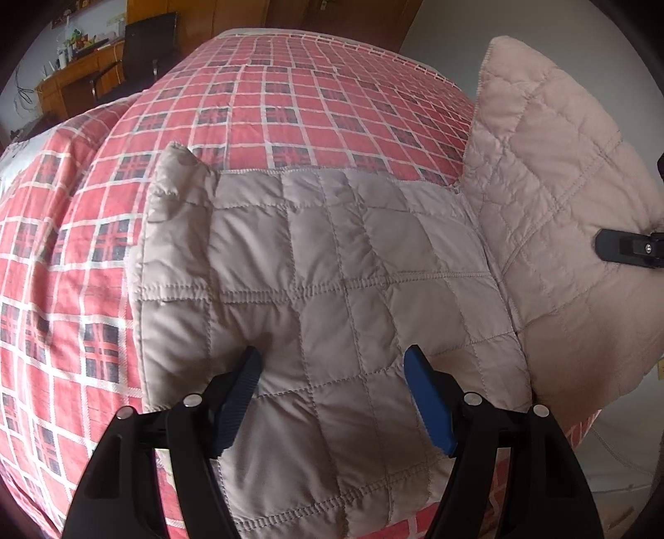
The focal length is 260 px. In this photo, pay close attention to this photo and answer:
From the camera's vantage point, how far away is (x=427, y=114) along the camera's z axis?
0.408m

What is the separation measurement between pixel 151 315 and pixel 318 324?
100 mm

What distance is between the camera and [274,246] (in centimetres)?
16.0

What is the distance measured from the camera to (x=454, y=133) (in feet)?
1.316

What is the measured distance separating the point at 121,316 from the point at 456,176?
1.381 feet

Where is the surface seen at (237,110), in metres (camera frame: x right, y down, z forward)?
(-0.126, -0.225, 0.264)

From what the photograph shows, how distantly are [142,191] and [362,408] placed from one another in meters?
0.259

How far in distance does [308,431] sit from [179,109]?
1.318ft

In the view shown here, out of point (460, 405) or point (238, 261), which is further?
point (238, 261)

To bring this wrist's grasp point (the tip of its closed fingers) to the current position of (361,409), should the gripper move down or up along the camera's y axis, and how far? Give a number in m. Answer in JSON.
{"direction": "down", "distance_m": 0.038}

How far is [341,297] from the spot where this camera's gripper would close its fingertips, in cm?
3.8

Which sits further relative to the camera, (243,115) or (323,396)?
(243,115)

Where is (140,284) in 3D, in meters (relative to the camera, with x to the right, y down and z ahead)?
(-0.117, 0.002, 0.123)

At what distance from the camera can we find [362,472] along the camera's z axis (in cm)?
11.5

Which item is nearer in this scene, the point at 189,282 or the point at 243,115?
the point at 189,282

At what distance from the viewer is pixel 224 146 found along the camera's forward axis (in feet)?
0.747

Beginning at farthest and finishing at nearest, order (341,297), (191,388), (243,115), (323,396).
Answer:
(243,115) → (341,297) → (323,396) → (191,388)

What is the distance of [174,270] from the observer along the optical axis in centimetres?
13.1

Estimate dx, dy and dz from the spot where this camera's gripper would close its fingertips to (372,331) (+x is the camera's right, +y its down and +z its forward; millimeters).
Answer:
(25, -4, 22)

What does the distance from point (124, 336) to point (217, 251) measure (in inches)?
3.75

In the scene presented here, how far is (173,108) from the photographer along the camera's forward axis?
0.813 ft

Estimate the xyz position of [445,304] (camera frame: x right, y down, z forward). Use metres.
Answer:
(0.085, 0.018, 0.176)

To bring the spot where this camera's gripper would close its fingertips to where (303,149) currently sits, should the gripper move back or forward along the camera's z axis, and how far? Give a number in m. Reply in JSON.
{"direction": "forward", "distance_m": 0.122}

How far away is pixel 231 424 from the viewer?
0.255 ft

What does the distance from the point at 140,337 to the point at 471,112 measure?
0.878 m

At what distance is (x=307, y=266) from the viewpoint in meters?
0.162

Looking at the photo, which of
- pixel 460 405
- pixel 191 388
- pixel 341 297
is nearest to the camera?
pixel 460 405
